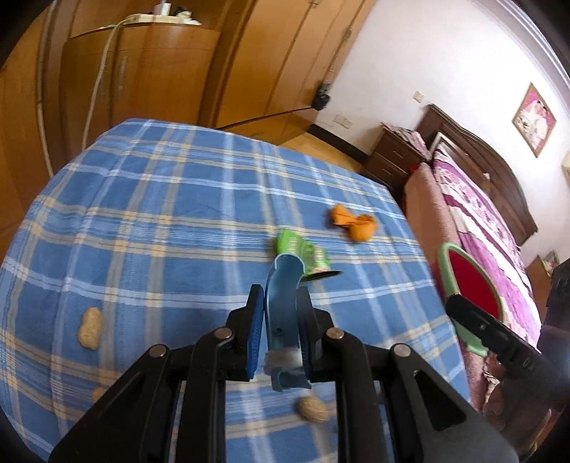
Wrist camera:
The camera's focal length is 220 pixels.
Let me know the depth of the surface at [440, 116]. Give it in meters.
1.410 meters or so.
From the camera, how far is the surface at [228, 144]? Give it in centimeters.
33.0 centimeters, roughly.
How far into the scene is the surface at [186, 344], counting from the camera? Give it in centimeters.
Maybe 13.4 centimeters.
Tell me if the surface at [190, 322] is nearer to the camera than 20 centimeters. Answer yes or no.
Yes.
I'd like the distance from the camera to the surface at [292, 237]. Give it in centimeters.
21.8 centimeters, roughly.
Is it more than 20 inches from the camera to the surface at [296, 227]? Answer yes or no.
No.
